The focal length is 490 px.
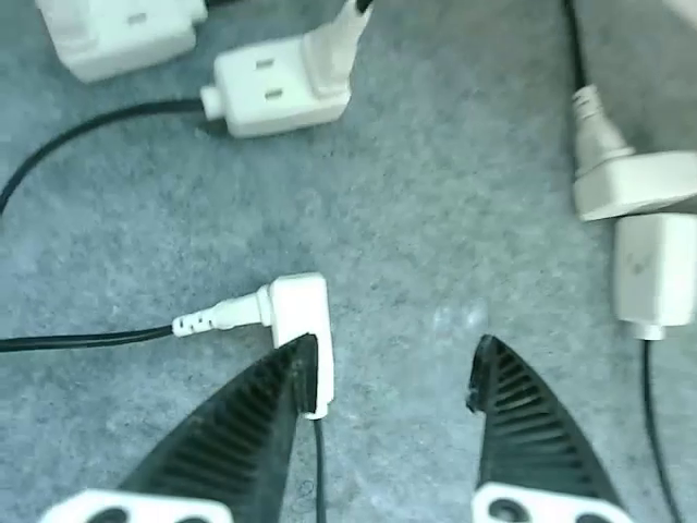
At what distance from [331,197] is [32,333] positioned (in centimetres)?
13.2

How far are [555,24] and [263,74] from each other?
14.3cm

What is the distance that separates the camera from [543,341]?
230 millimetres

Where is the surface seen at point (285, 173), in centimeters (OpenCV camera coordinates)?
(-3.2, -3.8, 21.2)

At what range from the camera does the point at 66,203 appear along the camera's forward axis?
0.197 meters

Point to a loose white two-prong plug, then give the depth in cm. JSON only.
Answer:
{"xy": [300, 316], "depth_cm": 19.0}

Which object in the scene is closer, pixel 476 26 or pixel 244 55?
pixel 244 55

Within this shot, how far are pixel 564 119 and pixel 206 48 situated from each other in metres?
0.165

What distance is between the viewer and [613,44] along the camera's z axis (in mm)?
237

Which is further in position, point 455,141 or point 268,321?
point 455,141

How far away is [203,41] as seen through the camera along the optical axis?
0.678ft

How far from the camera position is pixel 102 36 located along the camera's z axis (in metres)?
0.182

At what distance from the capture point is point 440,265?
223 mm

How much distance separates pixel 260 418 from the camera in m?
0.099

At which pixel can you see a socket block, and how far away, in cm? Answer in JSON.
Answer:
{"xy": [653, 274], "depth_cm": 22.4}

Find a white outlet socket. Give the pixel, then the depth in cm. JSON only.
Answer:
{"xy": [278, 97], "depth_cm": 19.2}

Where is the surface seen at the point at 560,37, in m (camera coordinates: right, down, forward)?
(0.094, -0.106, 0.233)

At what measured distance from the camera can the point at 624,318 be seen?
236 mm

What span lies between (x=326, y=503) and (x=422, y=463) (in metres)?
0.045
